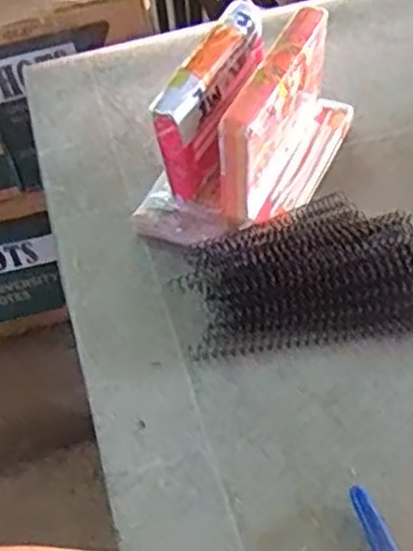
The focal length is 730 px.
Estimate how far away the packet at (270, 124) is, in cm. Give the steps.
Edge pixels: (326, 9), (221, 208)
Real size: about 17.5 cm
Size in pixels = sqrt((326 - 221)^2 + (208 - 9)^2) = 225 px
Distance = focal length * real size / size in pixels = 730 * 17.5 / 225 = 56.8 cm
